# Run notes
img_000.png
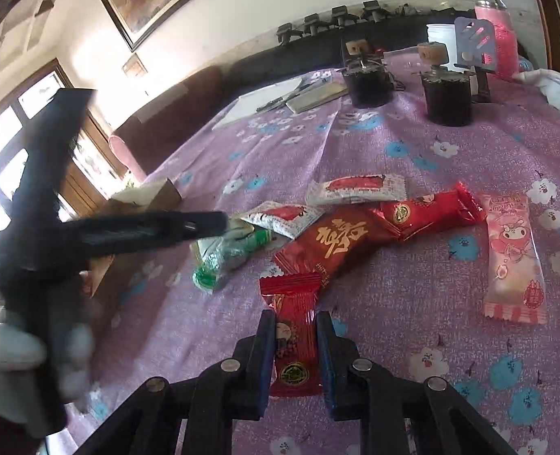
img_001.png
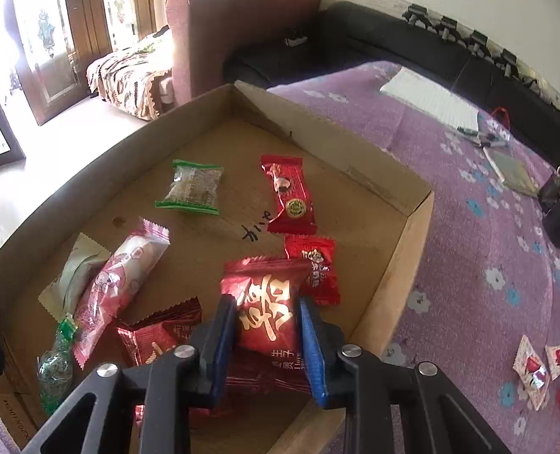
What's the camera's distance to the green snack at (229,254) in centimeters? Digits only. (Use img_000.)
18.4

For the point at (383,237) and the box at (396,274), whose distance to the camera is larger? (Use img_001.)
point at (383,237)

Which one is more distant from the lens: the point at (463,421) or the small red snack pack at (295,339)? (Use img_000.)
small red snack pack at (295,339)

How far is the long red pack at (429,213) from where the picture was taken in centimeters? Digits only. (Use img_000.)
13.5

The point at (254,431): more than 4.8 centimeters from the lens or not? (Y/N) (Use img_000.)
Y.

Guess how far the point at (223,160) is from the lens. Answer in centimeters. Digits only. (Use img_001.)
20.6

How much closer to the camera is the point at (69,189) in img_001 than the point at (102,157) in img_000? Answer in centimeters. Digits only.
250.0

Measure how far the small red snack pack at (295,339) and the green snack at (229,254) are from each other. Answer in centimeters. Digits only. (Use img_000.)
9.5

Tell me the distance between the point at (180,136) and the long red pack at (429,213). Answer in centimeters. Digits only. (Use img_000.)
157.6

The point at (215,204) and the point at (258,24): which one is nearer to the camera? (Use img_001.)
point at (215,204)

